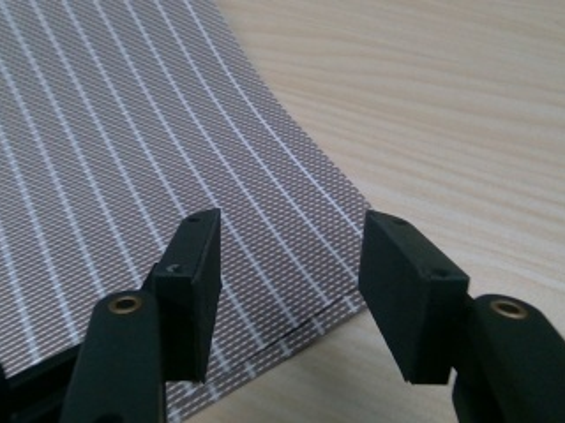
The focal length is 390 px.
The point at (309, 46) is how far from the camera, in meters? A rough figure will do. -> Close to 0.20 m.
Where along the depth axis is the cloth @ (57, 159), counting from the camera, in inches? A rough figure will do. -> Looks like 6 in.
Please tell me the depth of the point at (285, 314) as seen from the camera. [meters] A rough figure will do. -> 0.13 m or so.
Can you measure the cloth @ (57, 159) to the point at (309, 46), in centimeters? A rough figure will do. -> Around 14 cm, point to point.
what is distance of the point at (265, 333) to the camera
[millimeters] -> Depth: 127 mm.
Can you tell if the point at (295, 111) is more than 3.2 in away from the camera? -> Yep.
